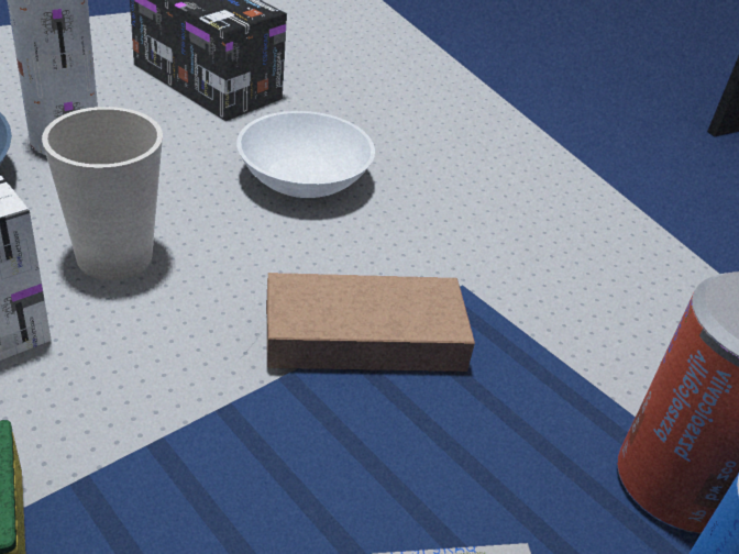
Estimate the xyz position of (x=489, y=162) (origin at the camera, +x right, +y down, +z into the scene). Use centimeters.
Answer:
(9.7, -9.3, 70.4)

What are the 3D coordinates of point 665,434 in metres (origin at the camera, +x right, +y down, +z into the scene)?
(0.140, 0.075, 0.417)

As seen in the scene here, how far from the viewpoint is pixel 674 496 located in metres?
0.428

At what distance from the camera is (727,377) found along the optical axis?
379mm

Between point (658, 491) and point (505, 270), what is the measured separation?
0.202m

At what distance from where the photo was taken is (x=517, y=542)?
0.425 metres

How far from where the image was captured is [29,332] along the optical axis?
480 mm

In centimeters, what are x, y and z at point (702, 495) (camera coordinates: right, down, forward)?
(15.8, 10.4, 42.0)

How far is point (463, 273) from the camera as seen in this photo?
588 mm

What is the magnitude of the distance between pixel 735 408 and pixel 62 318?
1.206ft

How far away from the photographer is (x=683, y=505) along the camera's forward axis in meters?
0.428

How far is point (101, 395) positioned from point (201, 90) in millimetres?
329

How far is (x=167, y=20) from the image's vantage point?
70.4 centimetres

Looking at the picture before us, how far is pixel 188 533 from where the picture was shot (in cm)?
40.6

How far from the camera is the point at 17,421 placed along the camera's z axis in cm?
44.7

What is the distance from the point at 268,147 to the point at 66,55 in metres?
0.161
